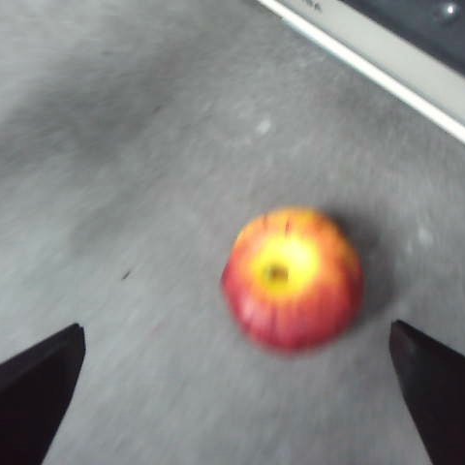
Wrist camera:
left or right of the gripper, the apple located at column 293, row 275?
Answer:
right
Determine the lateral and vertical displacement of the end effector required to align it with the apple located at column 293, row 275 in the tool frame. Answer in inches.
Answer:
right: 1.0, down: 0.8
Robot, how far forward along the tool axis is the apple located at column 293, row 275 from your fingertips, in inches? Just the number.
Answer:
3.1
